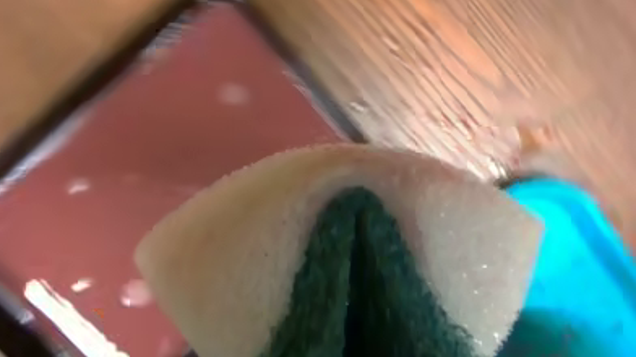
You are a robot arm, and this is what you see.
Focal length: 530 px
Operator: Give the pixel coordinates of a folded sponge.
Robot: <344, 275>
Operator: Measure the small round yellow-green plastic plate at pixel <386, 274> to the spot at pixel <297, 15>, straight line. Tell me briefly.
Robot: I can't spot any small round yellow-green plastic plate.
